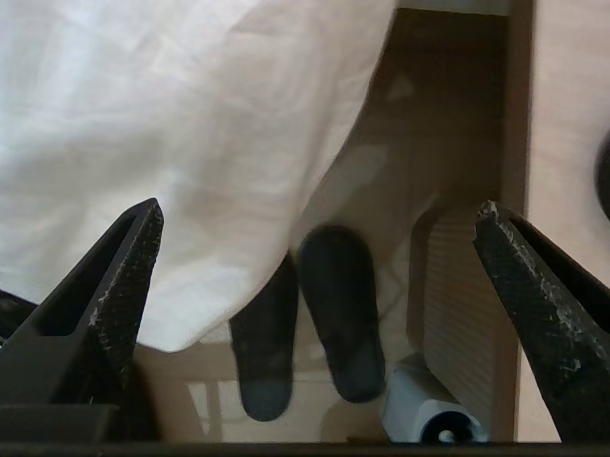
[INFO] proximity winner the spot at pixel (581, 186) vs the spot at pixel (402, 251): spot at pixel (581, 186)
[INFO] more distant of the spot at pixel (270, 384) / the spot at pixel (603, 247): spot at pixel (270, 384)
[INFO] camera-nearest of the spot at pixel (454, 66) and the spot at pixel (265, 207): spot at pixel (265, 207)
[INFO] the spot at pixel (415, 145) camera depth (centimetres): 63.9
[INFO] spatial distance the spot at pixel (454, 66) to the spot at pixel (415, 145) (centimetres): 13.3
